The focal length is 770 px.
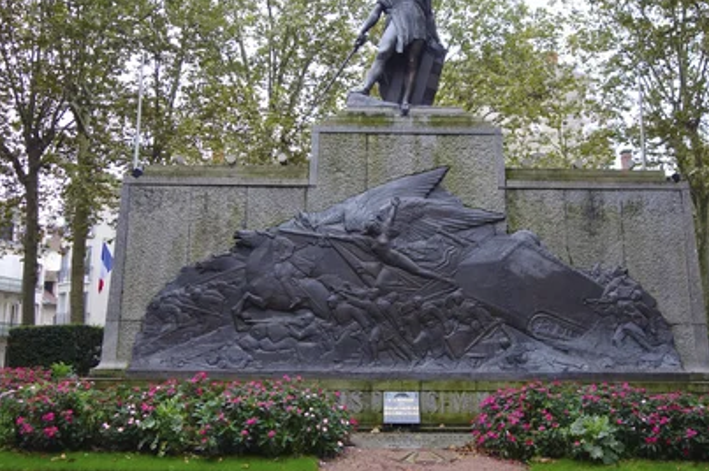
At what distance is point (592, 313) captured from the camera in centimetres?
1370

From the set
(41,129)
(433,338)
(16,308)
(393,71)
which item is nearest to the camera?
(433,338)

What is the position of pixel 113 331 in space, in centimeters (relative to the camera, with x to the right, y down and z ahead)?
(-435, 172, 1418)

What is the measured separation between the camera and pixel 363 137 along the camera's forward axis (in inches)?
592

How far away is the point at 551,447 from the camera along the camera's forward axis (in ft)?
35.1

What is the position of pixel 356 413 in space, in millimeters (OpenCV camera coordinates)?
(33, 2932, 12933)

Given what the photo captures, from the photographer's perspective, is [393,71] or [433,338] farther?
[393,71]

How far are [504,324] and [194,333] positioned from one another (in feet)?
17.7

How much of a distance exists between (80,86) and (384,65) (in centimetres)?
1486

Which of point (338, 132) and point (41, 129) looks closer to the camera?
point (338, 132)

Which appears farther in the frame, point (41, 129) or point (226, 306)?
point (41, 129)

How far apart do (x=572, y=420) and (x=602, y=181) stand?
18.5 feet

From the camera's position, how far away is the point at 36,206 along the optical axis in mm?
26272

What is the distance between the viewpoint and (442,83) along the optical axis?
101 ft

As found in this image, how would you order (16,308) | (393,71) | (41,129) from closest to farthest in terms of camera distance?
(393,71), (41,129), (16,308)

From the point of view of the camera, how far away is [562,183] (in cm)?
1477

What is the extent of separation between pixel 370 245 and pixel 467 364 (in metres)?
2.63

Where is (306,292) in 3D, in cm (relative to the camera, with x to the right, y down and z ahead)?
(-82, 99, 1353)

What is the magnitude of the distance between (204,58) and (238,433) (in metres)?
21.3

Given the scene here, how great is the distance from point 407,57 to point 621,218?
5356 millimetres

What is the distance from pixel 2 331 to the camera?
56576 mm

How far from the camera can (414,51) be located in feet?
51.2

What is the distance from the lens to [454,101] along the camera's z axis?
3014 centimetres
